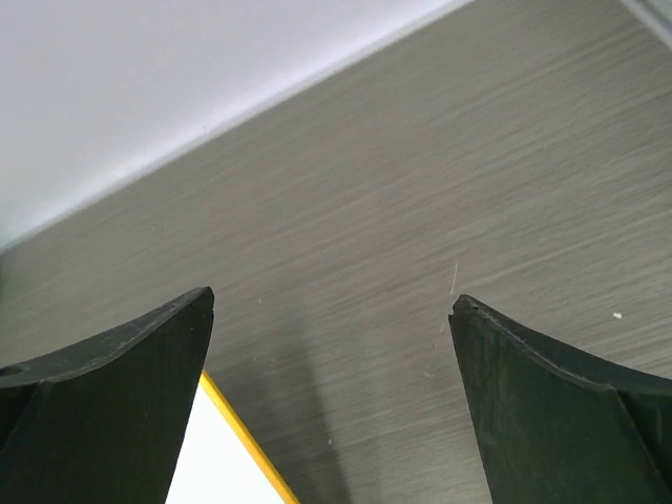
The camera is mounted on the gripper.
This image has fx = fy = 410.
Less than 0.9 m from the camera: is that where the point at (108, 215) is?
Yes
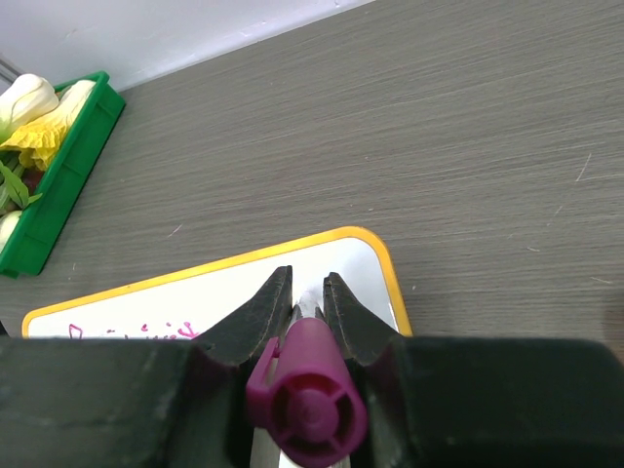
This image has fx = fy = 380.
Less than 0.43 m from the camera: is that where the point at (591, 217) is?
Yes
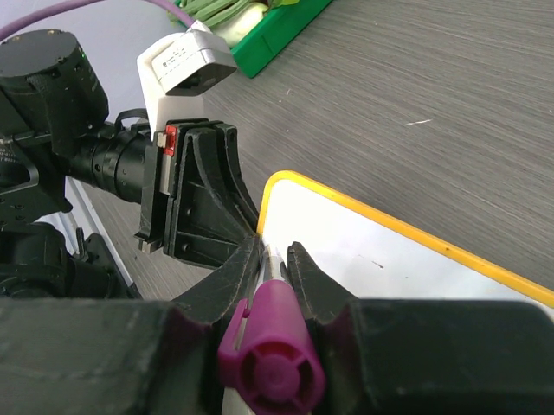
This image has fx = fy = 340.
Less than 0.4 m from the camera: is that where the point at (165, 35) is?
No
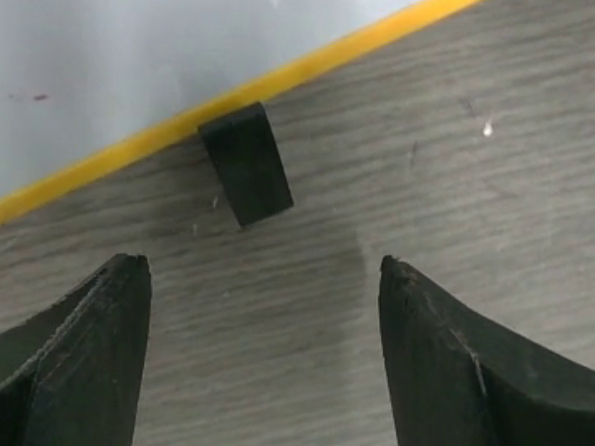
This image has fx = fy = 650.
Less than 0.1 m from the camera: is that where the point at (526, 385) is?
Yes
